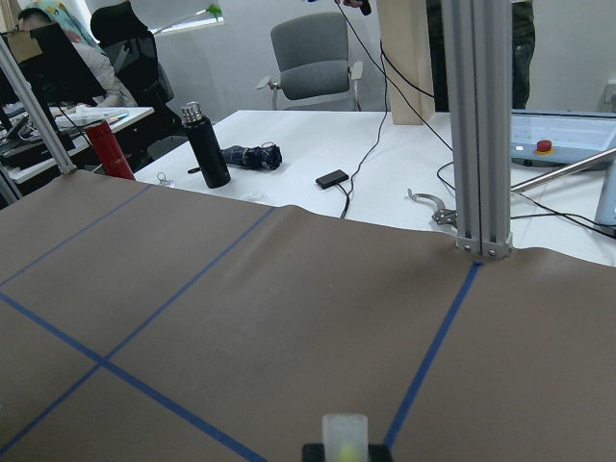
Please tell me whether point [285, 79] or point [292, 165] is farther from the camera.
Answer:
point [285, 79]
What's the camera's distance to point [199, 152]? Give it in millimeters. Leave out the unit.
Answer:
1182
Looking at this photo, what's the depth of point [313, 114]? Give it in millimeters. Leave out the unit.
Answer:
1547
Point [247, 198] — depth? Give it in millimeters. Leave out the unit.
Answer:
1139
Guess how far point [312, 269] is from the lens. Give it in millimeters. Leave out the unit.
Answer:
676
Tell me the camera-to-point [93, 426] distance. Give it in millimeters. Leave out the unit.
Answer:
527
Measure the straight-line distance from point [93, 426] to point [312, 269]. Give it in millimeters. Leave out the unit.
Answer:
348
